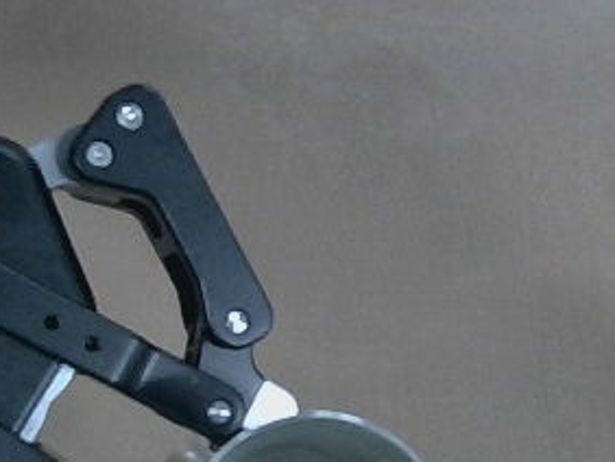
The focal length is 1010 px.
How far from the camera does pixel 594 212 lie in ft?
1.609

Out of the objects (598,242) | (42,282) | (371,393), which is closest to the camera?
(42,282)

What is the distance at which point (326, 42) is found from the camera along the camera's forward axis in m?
0.518

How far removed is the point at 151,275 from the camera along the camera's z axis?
0.469m

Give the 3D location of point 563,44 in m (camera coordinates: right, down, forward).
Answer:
(0.127, -0.092, 0.523)

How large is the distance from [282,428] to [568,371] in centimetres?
31.9

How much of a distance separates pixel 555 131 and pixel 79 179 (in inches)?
13.42

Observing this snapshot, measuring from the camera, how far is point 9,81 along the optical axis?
0.503 metres

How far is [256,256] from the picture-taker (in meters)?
0.475

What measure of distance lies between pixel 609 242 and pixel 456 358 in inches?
3.68

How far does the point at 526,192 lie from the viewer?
49.3 centimetres

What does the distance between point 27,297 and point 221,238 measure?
0.042 m

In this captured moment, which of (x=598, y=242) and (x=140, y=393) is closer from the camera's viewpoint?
(x=140, y=393)

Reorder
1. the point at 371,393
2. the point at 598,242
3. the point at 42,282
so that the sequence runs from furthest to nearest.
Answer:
the point at 598,242 > the point at 371,393 > the point at 42,282

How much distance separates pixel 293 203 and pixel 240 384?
27.5 cm

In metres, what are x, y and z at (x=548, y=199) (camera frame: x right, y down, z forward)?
(0.114, -0.014, 0.492)

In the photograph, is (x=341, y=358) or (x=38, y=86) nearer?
(x=341, y=358)

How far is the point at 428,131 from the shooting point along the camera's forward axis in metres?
0.502

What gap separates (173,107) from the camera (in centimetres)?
50.2

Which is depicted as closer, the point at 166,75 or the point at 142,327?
the point at 142,327

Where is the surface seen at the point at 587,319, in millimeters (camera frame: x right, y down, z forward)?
(129, 41, 470)

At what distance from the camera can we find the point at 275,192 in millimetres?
487

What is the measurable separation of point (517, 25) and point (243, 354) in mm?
358
